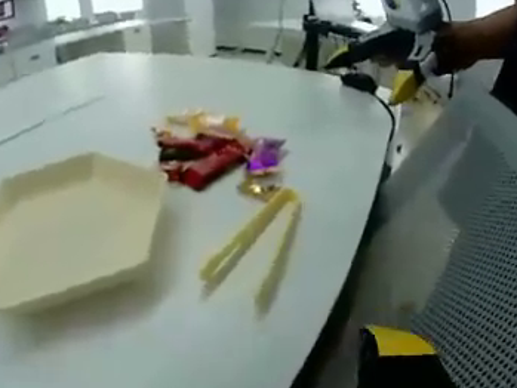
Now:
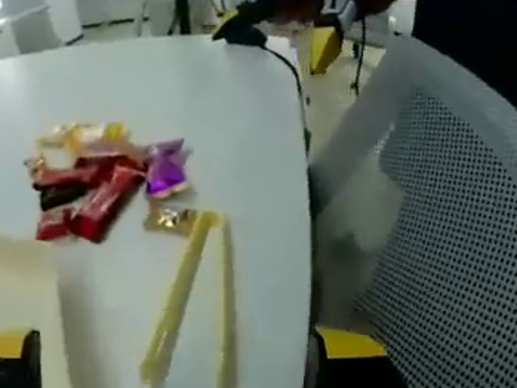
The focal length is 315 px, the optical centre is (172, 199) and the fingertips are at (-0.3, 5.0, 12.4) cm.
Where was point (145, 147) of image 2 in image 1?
[254, 139]
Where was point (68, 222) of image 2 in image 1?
[179, 173]
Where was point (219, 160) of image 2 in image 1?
[311, 162]
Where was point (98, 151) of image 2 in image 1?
[215, 132]
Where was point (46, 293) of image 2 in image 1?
[150, 211]
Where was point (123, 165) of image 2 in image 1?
[233, 146]
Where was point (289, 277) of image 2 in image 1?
[337, 250]
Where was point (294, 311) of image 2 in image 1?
[332, 272]
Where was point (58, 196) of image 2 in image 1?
[175, 154]
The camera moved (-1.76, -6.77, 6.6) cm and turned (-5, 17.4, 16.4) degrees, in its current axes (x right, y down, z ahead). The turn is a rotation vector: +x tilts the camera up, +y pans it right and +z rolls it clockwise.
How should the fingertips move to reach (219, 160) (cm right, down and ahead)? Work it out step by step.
Match in image 1: (311, 162)
Lens distortion: too large to triangulate
Depth ≈ 32.7 cm
Right of the camera = (x - centre x) * depth / focal length = (219 - 172) * 32.7 / 315 = 4.9 cm
Down from the camera = (y - centre y) * depth / focal length = (160 - 199) * 32.7 / 315 = -4.0 cm
Offset = (right, down, depth) - fingertips = (4.9, -4.0, 32.7) - (-0.3, 5.0, 12.4) = (5.2, -9.0, 20.3) cm
Would the fingertips close on that exact spot? no
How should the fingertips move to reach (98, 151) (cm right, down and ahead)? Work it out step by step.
Match in image 1: (215, 132)
Lens distortion: small
Corrected for the turn = (215, 132) rotated by (5, -17.4, -16.4) degrees = (94, 106)
Disparity in y = 106 - 151 = -45 px
Pixels from centre = 106 - 199 = -93 px
Depth = (focal length * move down - pixels from centre * move ahead) / disparity = (315 * (-6.77) - (-93) * 6.6) / (-45) = (-2132.55 - (-613.8)) / (-45) = -1518.75 / (-45) = 33.8 cm
Right of the camera ≈ -8.2 cm
Down from the camera ≈ -5.2 cm
Offset = (right, down, depth) - fingertips = (-8.2, -5.2, 33.8) - (-0.3, 5.0, 12.4) = (-7.9, -10.2, 21.4) cm
Would the fingertips close on that exact spot? no
